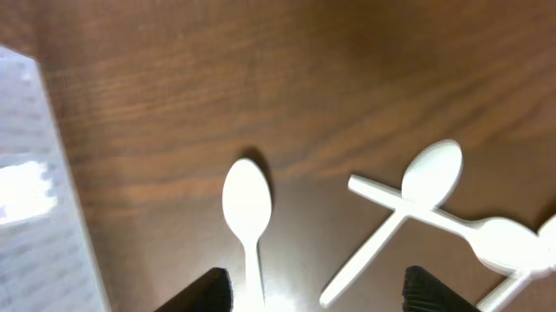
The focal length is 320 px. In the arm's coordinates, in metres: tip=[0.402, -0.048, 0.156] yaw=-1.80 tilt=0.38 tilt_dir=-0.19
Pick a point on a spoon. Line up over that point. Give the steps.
Spoon: pixel (246, 187)
Where the gripper would land: (315, 207)
Offset right in the image ≈ -0.056 m
Offset up in the image ≈ 0.016 m
Image right, in the arm's axes = (cos(yaw), sin(yaw)) = (cos(-1.80), sin(-1.80)) = (-0.227, -0.974)
Image up, in the arm's axes = (-sin(yaw), cos(yaw)) = (0.974, -0.227)
Move = offset right × image right + offset up × image up = -0.056 × (-0.227, -0.974) + 0.016 × (0.974, -0.227) = (0.028, 0.051) m
New position = tip + move = (0.402, -0.048) + (0.028, 0.051) = (0.430, 0.003) m
Distance to move = √(0.028² + 0.051²) = 0.058 m
Lined up already (within 0.02 m)? 0.058 ≥ 0.02, so no
